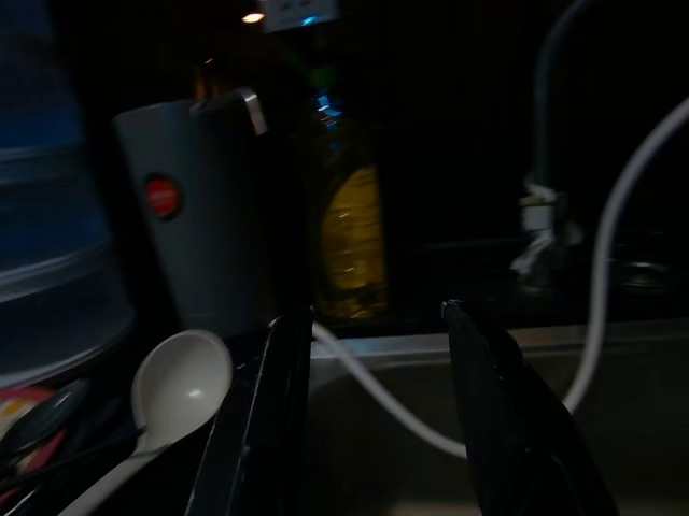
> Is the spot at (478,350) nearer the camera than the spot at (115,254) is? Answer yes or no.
yes
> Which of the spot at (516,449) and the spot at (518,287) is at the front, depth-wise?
spot at (516,449)
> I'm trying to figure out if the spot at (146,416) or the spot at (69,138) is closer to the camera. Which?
spot at (146,416)
